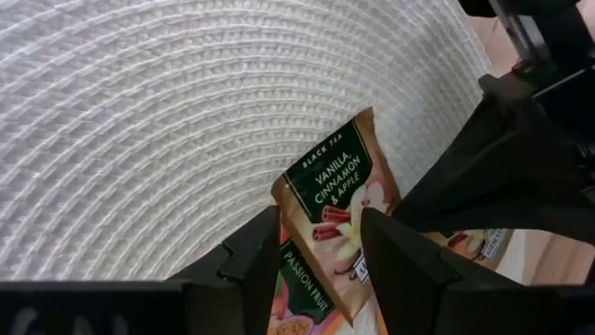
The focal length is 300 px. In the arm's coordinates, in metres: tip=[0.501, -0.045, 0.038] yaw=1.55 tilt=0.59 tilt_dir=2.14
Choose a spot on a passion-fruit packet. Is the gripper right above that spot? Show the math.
Passion-fruit packet: at (297, 297)
Spot straight below the gripper: (302, 214)
Offset right in the image ~ -0.002 m
Offset up in the image ~ -0.036 m
Image right, in the arm's axes = (cos(yaw), sin(yaw)) = (cos(1.55), sin(1.55)) = (0.021, 1.000)
Image up, in the arm's axes = (-sin(yaw), cos(yaw)) = (-1.000, 0.021)
Move = offset right * image right + offset up * image up = -0.002 * (0.021, 1.000) + (-0.036) * (-1.000, 0.021) = (0.036, -0.003) m
Goal = tip + move = (0.501, -0.045) + (0.036, -0.003) = (0.537, -0.048) m
Distance to move = sqrt(0.036**2 + (-0.003)**2) = 0.036 m
Lined up (within 0.02 m)? 0.036 >= 0.02, so no
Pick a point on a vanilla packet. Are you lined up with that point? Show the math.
Vanilla packet: at (336, 186)
Spot straight below the gripper: (302, 214)
Offset right in the image ~ 0.017 m
Offset up in the image ~ 0.011 m
Image right, in the arm's axes = (cos(yaw), sin(yaw)) = (cos(1.55), sin(1.55)) = (0.021, 1.000)
Image up, in the arm's axes = (-sin(yaw), cos(yaw)) = (-1.000, 0.021)
Move = offset right * image right + offset up * image up = 0.017 * (0.021, 1.000) + 0.011 * (-1.000, 0.021) = (-0.011, 0.017) m
Goal = tip + move = (0.501, -0.045) + (-0.011, 0.017) = (0.490, -0.028) m
Distance to move = sqrt((-0.011)**2 + 0.017**2) = 0.02025 m
Lined up (within 0.02 m)? 0.02025 >= 0.02, so no
